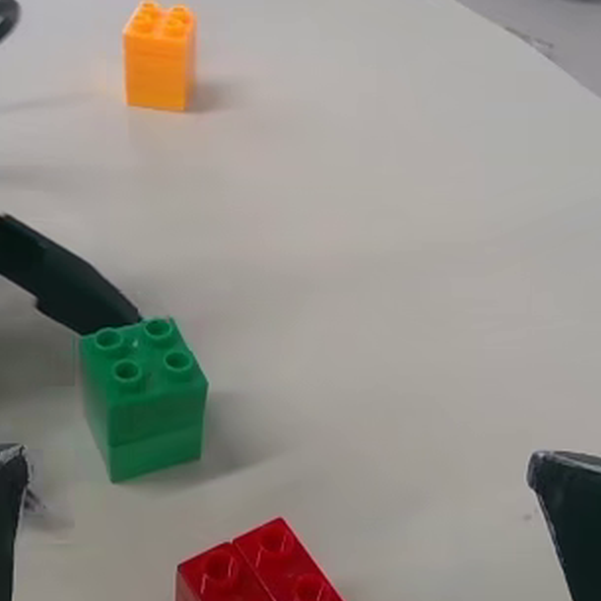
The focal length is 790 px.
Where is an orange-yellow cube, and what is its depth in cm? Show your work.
Pixel: (160, 36)
Edges: (155, 106), (161, 8)
Span in the image = sqrt((161 - 155)^2 + (106 - 8)^2) = 98 px
Actual span: about 4.6 cm
Depth = focal length * actual span / span in the image = 790 * 4.6 / 98 = 37.1 cm
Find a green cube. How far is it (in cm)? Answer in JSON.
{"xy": [142, 375], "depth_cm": 22.0}
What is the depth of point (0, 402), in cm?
26.2
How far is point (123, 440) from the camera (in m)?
0.229
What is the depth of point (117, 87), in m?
0.403
